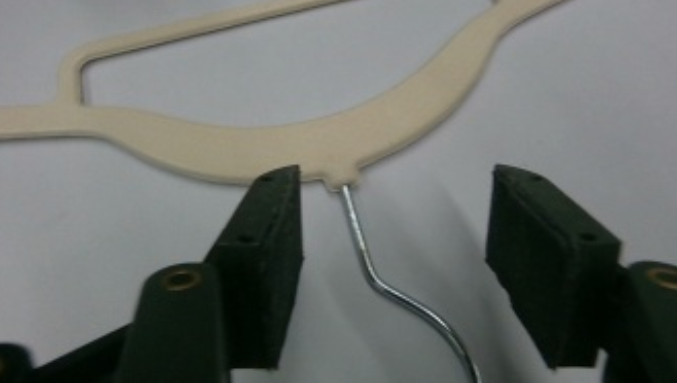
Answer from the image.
the surface at (369, 369) depth - 0.108 m
the surface at (344, 287) vs the surface at (311, 112) closest - the surface at (344, 287)
distance camera to the surface at (392, 227) - 0.122 m
distance the surface at (311, 112) to the surface at (529, 318) - 0.086 m
distance from camera to the surface at (529, 318) - 0.080 m
